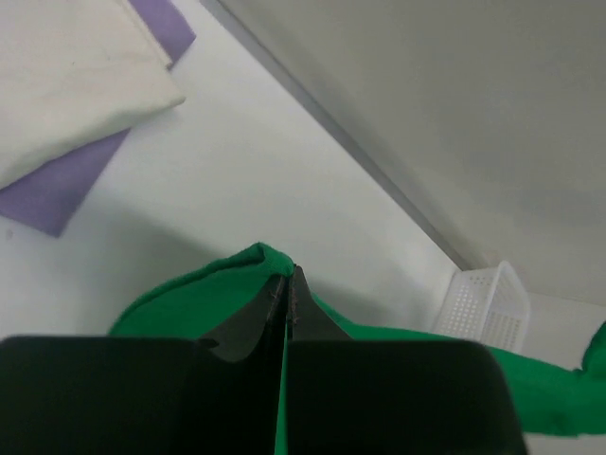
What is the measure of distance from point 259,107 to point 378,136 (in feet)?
0.600

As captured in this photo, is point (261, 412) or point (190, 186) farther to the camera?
point (190, 186)

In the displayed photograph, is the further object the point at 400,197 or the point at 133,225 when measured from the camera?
the point at 400,197

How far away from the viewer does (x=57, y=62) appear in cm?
25.8

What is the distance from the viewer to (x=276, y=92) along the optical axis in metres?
0.460

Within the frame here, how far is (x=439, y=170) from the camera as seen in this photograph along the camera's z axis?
550 millimetres

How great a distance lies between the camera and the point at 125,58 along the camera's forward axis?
283mm

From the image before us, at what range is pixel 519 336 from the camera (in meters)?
0.879

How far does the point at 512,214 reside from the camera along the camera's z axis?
0.580 m

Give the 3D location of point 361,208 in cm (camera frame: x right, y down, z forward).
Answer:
(9.2, -3.6, 59.1)

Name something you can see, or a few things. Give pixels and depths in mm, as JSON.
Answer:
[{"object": "cream shirt", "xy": [77, 77], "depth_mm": 265}, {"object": "lavender shirt", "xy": [66, 185], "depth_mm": 303}, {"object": "basket", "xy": [483, 303], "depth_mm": 733}]

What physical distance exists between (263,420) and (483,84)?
1.299 feet

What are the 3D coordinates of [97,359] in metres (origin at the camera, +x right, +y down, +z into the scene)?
(-0.019, 0.012, 0.033)

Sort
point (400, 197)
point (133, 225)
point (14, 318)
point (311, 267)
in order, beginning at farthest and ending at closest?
point (400, 197), point (311, 267), point (133, 225), point (14, 318)

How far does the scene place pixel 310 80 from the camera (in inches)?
18.67

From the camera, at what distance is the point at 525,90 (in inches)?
13.78

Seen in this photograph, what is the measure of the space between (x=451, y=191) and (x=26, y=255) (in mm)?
555

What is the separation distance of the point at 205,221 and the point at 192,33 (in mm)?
191
